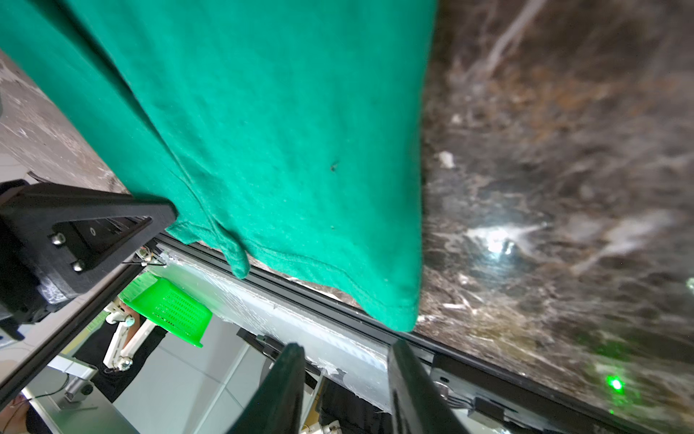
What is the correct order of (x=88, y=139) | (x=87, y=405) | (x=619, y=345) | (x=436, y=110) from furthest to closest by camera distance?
(x=87, y=405) > (x=88, y=139) > (x=619, y=345) > (x=436, y=110)

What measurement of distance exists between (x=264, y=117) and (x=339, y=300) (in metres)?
0.15

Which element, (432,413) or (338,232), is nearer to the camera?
(432,413)

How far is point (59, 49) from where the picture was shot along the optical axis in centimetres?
9.5

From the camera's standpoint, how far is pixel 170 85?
0.08 m

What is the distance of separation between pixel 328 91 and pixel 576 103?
5.2 centimetres

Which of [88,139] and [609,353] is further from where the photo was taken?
[88,139]

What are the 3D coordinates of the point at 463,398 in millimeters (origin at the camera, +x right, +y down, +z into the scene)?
(83, 121, 172)

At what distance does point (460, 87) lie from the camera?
0.05 meters

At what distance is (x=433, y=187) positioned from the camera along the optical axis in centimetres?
7.6

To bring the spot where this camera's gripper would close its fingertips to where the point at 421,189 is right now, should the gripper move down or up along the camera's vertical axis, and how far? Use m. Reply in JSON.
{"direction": "up", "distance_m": 0.059}

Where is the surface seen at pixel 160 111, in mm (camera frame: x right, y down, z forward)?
(-71, -37, 93)

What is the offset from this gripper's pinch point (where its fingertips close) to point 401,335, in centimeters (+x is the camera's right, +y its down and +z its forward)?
(3.9, 2.9, 7.9)

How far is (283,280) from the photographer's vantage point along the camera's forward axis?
0.22 meters

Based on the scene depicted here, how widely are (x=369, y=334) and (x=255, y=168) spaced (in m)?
0.17

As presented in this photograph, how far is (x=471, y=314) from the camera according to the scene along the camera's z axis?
0.12m

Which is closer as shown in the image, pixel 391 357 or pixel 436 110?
pixel 436 110

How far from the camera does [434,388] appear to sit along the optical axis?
7.0 cm

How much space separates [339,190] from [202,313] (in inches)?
35.27

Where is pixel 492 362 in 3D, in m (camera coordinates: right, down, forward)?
(0.088, 0.082, 0.146)

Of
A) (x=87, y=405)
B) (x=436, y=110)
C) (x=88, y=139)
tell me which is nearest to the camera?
(x=436, y=110)

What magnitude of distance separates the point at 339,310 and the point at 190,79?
181mm

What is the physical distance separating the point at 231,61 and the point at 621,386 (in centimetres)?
18.8

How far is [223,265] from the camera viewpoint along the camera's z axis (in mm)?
278

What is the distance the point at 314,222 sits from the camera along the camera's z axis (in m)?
0.11

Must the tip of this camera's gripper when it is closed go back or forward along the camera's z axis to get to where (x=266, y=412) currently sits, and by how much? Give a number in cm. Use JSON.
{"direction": "back", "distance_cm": 3.4}

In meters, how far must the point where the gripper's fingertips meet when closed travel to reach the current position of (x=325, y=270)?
0.05
